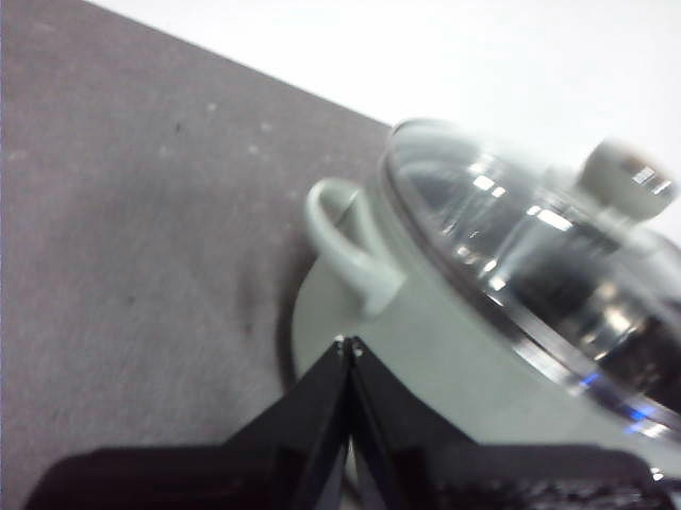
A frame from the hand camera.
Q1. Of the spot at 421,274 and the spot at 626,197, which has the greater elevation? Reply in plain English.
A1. The spot at 626,197 is higher.

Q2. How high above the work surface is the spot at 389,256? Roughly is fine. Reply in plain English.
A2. It's 12 cm up.

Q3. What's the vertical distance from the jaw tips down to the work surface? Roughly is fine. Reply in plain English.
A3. The tips are 14 cm up.

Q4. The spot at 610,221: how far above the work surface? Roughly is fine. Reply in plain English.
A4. It's 17 cm up.

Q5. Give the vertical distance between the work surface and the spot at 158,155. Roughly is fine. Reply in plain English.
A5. Its height is 0 cm.

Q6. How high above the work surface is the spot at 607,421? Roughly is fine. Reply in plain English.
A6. Its height is 13 cm.

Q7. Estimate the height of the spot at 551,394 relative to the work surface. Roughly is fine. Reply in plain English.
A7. Its height is 13 cm.

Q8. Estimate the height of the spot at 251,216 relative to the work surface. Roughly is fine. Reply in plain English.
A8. It's 0 cm up.

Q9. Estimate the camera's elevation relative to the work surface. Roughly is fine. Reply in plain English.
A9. It's 23 cm up.

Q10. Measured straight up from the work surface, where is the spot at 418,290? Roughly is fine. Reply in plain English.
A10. It's 12 cm up.

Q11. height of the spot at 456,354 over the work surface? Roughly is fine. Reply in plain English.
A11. Its height is 11 cm.

